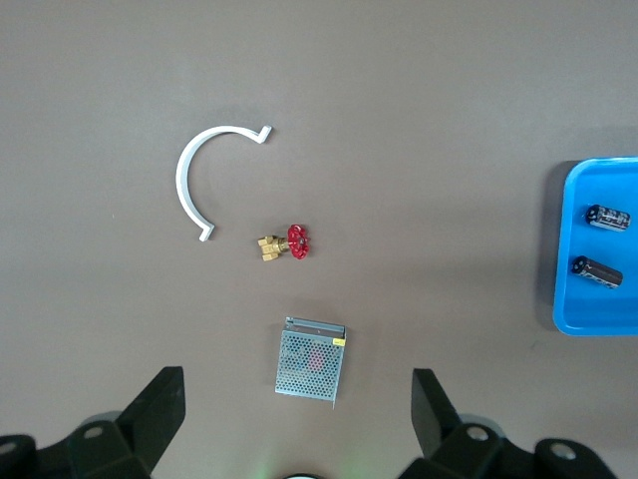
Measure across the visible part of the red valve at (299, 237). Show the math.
True span: about 5.0 cm
Edge pixels: (299, 225), (299, 258)
Span in pixels = 258 - 225 = 33 px
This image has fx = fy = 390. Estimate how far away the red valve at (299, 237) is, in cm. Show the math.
Depth = focal length * true span / span in pixels = 390 * 5.0 / 33 = 59.1 cm
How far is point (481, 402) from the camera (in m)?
0.645
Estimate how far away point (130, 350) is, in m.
0.659
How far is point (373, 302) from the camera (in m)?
0.619
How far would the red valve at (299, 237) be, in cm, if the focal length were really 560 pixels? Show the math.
Depth = focal length * true span / span in pixels = 560 * 5.0 / 33 = 84.8 cm
